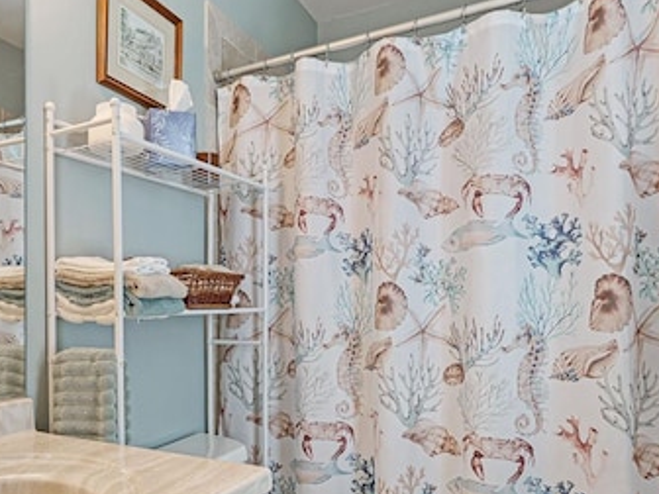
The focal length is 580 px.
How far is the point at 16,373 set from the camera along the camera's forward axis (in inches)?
40.9

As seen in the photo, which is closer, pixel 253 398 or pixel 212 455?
pixel 212 455

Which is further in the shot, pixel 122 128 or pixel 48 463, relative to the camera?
pixel 122 128

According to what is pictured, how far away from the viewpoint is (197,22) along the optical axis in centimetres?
174

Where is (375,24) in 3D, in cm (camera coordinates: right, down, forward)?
(16, -90, 260)

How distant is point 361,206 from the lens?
173 cm

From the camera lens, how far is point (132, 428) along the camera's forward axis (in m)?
1.31

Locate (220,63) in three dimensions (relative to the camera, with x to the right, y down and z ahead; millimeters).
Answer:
(-353, -568, 1864)

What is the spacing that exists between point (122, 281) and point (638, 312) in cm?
119

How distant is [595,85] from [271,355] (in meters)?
1.08

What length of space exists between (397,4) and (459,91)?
1078 millimetres

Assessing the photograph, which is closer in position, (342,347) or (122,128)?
(122,128)

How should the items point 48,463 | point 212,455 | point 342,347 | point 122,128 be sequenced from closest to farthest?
point 48,463 < point 122,128 < point 212,455 < point 342,347

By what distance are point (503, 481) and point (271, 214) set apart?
972 mm

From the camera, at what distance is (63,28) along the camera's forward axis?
1.23 m

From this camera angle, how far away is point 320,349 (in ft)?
5.50

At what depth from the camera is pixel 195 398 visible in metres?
1.63

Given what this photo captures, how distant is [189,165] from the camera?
1.44 meters

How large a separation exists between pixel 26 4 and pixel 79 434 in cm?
86

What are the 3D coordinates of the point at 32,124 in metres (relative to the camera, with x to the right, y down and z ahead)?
(-0.60, -0.25, 1.12)

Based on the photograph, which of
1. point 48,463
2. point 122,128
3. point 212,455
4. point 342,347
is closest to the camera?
point 48,463

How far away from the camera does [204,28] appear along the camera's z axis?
177 cm

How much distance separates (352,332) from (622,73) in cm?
89
